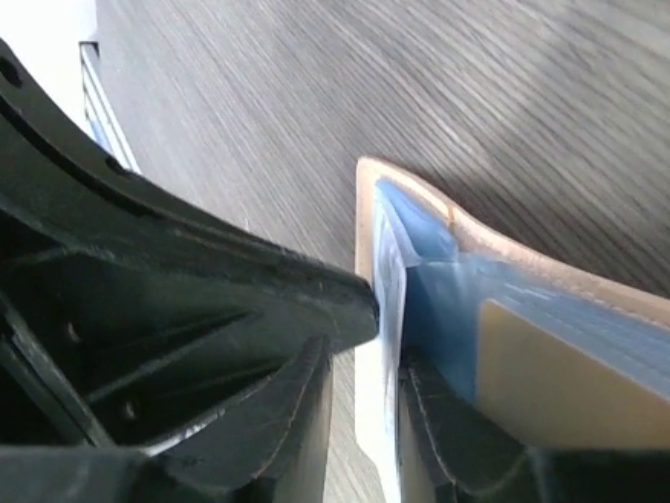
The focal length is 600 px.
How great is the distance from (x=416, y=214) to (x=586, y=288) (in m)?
0.050

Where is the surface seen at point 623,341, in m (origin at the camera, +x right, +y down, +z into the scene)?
(0.052, 0.016, 0.103)

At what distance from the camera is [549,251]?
122 millimetres

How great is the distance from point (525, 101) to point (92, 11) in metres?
0.546

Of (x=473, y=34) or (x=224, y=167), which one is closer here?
(x=473, y=34)

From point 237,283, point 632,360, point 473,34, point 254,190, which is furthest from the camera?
point 254,190

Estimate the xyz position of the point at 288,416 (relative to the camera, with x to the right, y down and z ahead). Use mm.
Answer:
(-7, 26, 93)

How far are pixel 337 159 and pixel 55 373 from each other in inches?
4.01

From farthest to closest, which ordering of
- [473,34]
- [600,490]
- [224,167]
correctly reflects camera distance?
[224,167] > [473,34] > [600,490]

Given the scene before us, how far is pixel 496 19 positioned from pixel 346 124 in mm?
68

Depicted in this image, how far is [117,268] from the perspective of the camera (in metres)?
0.143

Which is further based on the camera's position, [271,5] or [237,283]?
[271,5]

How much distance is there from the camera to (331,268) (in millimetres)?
173

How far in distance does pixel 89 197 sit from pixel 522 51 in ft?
0.324

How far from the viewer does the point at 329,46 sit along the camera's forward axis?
185 mm

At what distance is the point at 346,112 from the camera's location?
0.601ft

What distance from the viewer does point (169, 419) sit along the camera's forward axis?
16.6 cm

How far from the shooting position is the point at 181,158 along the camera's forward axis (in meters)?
0.356

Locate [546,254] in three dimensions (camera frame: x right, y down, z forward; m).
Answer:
(0.044, 0.001, 0.123)

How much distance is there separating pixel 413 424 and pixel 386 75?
0.103 meters

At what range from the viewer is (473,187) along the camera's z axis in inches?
5.49

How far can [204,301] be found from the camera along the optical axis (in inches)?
6.07

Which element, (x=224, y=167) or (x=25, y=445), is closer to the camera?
(x=25, y=445)
